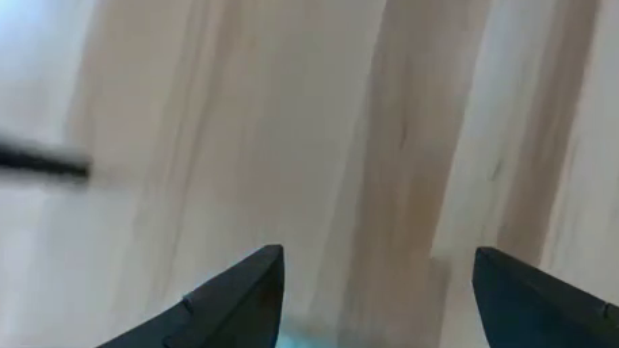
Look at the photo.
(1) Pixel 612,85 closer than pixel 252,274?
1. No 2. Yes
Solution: 1.
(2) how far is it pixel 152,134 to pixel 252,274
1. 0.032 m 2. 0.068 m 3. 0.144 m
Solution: 3.
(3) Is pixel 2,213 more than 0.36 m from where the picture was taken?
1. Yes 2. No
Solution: 2.
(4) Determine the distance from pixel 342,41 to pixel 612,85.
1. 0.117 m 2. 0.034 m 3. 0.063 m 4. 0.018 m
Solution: 1.
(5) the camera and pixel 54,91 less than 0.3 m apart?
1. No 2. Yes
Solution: 2.
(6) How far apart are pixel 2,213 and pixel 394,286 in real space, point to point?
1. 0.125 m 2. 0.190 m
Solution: 2.
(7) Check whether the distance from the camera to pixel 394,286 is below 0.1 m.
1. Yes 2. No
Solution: 2.
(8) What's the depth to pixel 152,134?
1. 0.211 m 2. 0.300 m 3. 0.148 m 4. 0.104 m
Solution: 1.
